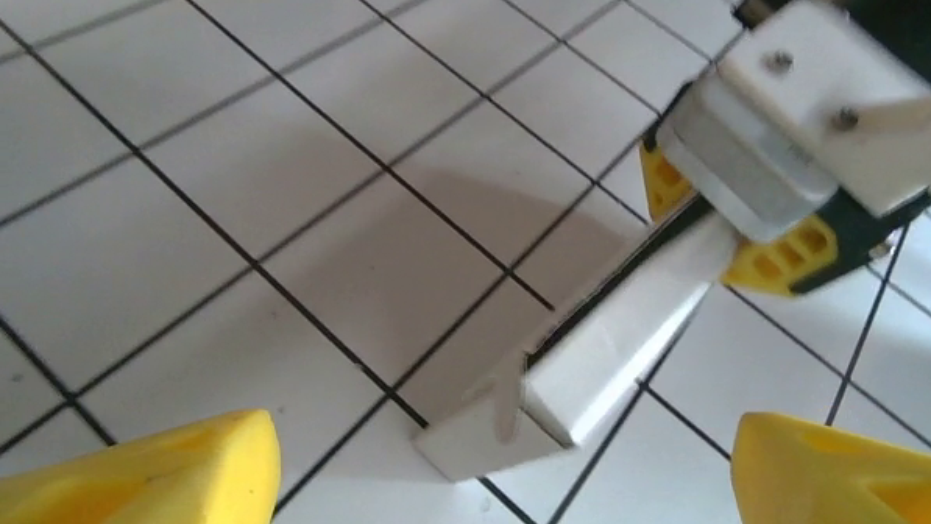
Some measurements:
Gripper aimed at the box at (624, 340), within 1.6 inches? No
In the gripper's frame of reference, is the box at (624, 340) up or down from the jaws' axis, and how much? Down 2.1 inches
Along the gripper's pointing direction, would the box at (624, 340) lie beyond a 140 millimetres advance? No
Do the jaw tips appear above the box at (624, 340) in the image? No
